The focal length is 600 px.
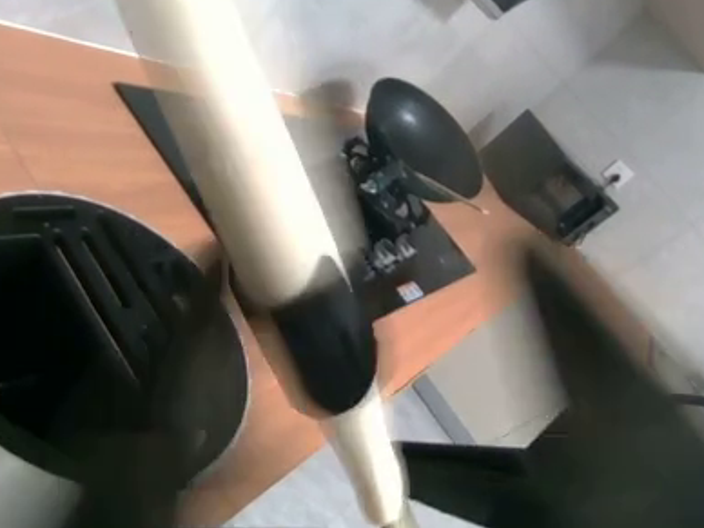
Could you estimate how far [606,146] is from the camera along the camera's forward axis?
1848 millimetres

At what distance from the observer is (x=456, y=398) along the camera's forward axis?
83.51 inches

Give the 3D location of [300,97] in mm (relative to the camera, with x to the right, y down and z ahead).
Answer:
(-94, -300, 1073)

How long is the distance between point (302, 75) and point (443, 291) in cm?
44.5

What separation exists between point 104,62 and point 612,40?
1.59 m

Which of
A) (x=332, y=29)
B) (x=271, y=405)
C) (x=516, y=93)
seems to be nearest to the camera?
(x=271, y=405)

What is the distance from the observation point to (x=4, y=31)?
2.087ft

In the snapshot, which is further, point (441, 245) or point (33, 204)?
point (441, 245)

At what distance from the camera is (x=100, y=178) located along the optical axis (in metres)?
0.60

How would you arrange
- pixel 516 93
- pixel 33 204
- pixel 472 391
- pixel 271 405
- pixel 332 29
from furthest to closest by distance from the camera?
pixel 472 391 → pixel 516 93 → pixel 332 29 → pixel 271 405 → pixel 33 204

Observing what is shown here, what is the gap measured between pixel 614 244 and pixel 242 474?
5.444 feet

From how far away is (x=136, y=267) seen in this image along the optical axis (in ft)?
0.85

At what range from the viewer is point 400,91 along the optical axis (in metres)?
1.06

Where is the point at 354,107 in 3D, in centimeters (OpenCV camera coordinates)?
(0.4, -32.2, 123.7)

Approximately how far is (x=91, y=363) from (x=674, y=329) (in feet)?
6.27

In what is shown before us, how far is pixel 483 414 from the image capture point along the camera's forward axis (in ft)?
6.78

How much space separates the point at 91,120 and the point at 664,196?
1675 mm

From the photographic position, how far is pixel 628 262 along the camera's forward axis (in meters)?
1.84

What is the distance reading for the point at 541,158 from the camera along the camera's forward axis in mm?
1633

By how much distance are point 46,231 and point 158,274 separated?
0.168 feet

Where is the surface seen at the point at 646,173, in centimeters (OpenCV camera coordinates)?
(88.6, -27.3, 181.2)

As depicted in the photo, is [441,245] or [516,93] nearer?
[441,245]

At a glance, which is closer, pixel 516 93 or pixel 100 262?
pixel 100 262
